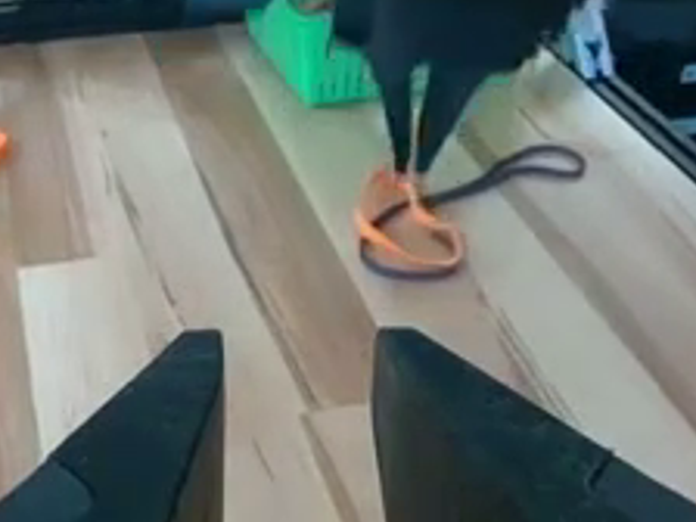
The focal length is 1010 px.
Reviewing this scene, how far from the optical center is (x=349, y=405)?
361mm

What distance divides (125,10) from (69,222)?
189 millimetres

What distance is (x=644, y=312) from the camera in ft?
1.366

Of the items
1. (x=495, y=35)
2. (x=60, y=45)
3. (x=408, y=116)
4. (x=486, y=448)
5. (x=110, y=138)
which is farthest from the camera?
(x=60, y=45)

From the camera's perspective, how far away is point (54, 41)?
0.554 metres

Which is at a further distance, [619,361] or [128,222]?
[128,222]

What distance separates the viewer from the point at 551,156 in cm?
50.4

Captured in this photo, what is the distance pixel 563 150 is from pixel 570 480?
0.448 meters

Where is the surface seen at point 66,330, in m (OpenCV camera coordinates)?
(-0.107, 0.027, 0.374)

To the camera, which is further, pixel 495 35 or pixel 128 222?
pixel 128 222

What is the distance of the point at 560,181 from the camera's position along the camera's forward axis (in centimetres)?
48.8

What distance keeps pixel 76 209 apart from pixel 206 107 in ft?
0.351

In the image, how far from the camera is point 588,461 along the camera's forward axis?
7.8 centimetres

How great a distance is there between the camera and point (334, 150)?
1.608 feet

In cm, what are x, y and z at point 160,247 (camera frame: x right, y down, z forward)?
(-8.0, -0.6, 42.1)

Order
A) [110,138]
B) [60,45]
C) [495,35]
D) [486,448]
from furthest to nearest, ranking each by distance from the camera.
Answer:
1. [60,45]
2. [110,138]
3. [495,35]
4. [486,448]

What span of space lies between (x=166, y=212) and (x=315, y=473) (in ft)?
0.505

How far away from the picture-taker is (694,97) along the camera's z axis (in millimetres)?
733

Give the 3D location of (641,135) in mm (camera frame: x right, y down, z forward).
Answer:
(147, -65, 531)

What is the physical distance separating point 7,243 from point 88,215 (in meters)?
0.038

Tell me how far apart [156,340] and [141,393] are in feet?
0.971

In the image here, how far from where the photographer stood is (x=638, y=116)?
1.784 ft

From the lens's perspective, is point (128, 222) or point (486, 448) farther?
point (128, 222)
